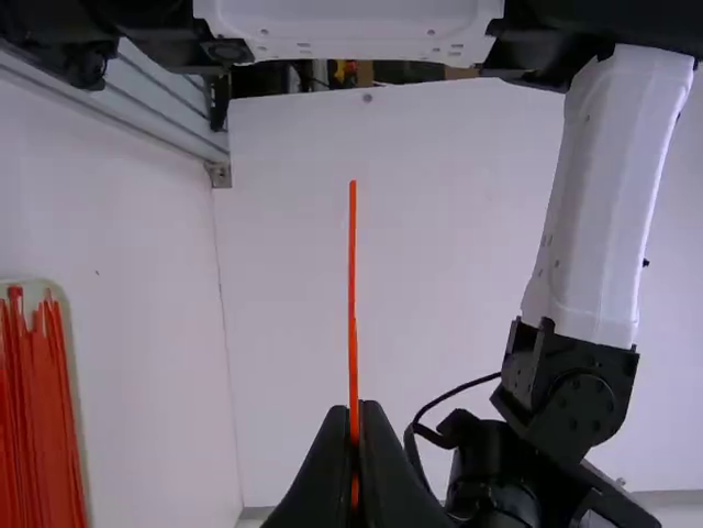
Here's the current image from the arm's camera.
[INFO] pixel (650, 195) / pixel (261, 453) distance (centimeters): 77
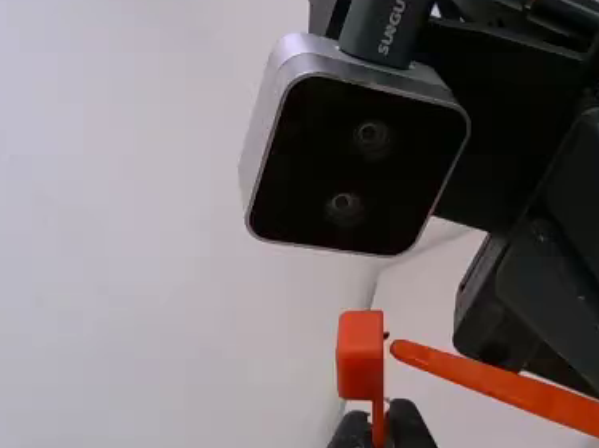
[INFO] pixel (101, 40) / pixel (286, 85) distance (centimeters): 68
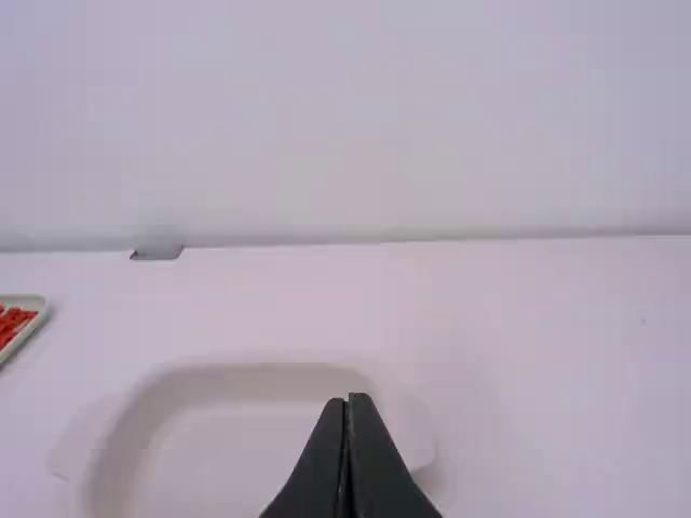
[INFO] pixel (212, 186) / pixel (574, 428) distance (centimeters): 48
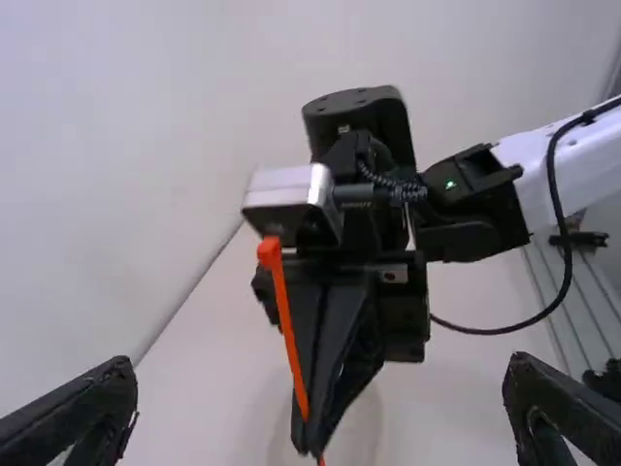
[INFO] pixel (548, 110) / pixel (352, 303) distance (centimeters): 80
